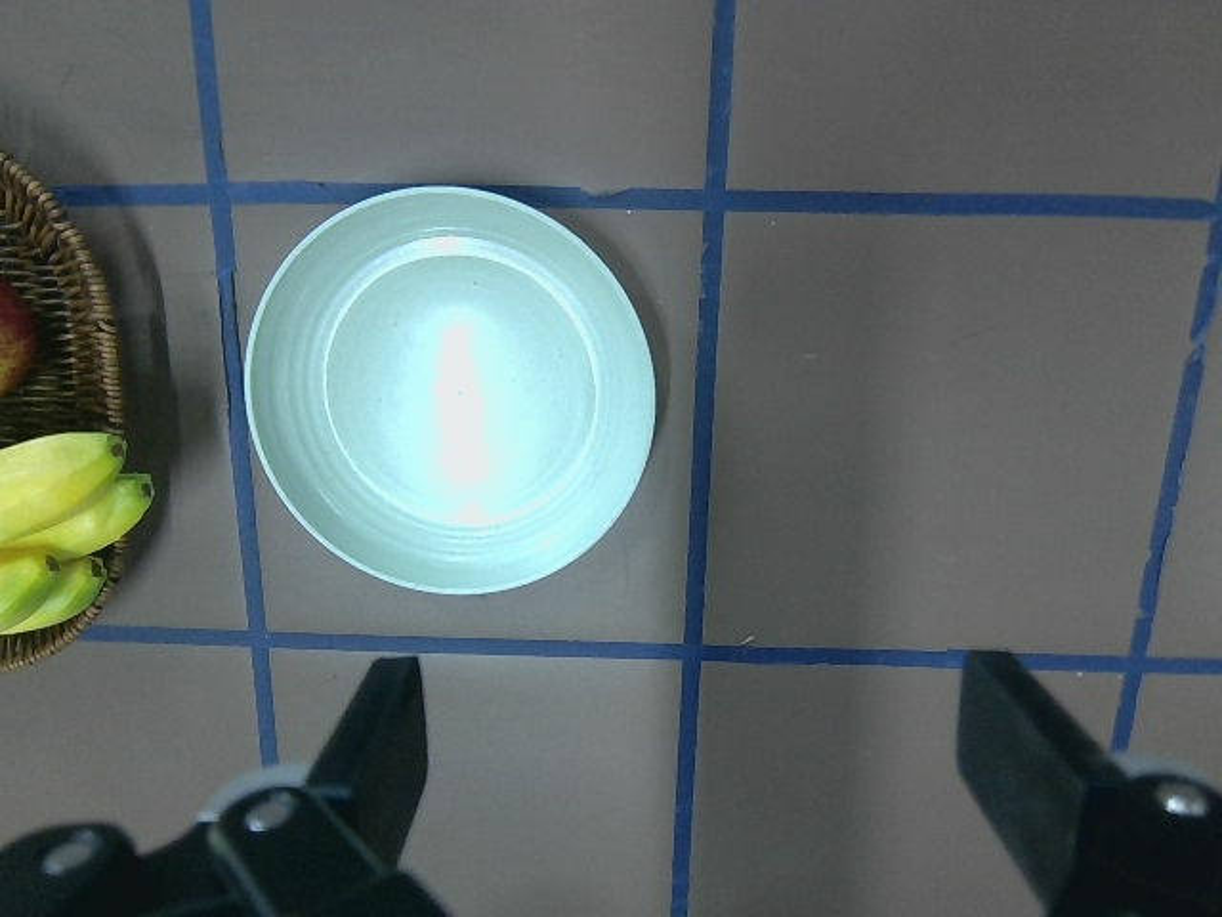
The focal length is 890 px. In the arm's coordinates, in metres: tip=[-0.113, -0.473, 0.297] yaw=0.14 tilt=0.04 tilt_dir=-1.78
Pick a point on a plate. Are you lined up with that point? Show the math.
Plate: pixel (451, 396)
Going straight down, the gripper lands at: (670, 389)
Offset right in the picture ≈ -0.109 m
Offset up in the picture ≈ -0.001 m
Picture right, in the arm's axes = (cos(yaw), sin(yaw)) = (cos(0.14), sin(0.14)) = (0.990, 0.140)
Picture up, in the arm's axes = (-sin(yaw), cos(yaw)) = (-0.140, 0.990)
Move = offset right × picture right + offset up × picture up = -0.109 × (0.990, 0.140) + (-0.001) × (-0.140, 0.990) = (-0.108, -0.016) m
Target = tip + move = (-0.113, -0.473) + (-0.108, -0.016) = (-0.221, -0.489) m
Distance to move = √((-0.108)² + (-0.016)²) = 0.109 m
Lined up (within 0.02 m)? 0.109 ≥ 0.02, so no
